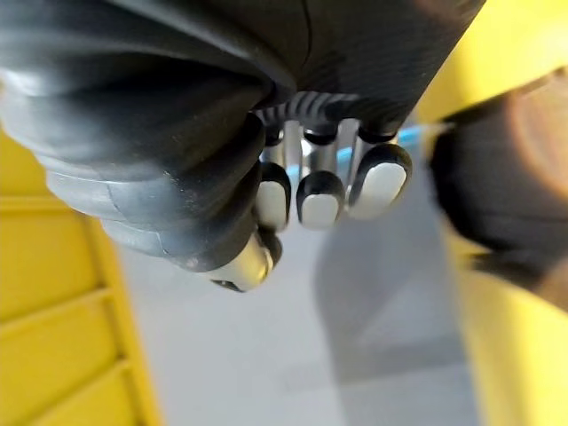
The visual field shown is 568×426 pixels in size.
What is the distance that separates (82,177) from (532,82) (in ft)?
0.830

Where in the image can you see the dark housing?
[506,194]

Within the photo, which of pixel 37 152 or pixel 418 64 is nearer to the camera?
pixel 37 152

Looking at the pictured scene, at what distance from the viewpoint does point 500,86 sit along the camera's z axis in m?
0.195

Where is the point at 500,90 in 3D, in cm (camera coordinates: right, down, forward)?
(16.5, -9.9, 19.7)

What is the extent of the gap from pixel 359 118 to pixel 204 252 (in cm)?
6.7

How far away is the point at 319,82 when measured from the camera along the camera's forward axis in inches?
2.79

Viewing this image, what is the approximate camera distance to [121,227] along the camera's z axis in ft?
0.197

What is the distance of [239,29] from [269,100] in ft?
0.069

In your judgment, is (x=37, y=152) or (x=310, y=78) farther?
(x=310, y=78)

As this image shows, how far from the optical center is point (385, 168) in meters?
0.099

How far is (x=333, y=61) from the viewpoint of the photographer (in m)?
0.065

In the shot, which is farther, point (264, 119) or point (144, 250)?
point (264, 119)

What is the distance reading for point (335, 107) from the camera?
0.277 ft

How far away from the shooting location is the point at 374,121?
9.1cm

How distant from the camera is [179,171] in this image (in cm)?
4.8

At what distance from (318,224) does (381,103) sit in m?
0.052

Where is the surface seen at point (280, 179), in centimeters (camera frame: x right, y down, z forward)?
(0.2, -1.6, 9.8)
